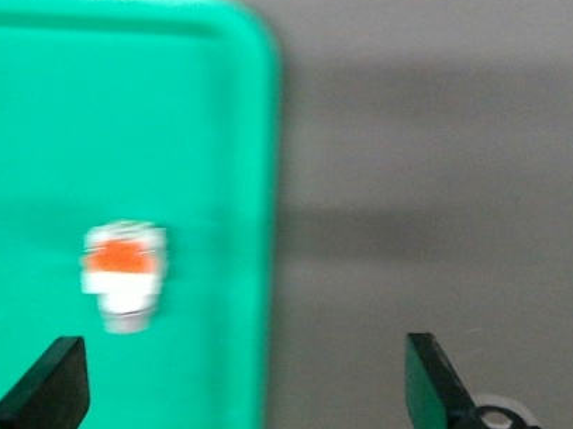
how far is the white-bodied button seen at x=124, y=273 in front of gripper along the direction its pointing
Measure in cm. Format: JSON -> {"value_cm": 14.9}
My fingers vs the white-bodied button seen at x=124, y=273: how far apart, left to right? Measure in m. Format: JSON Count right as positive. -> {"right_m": -0.081}
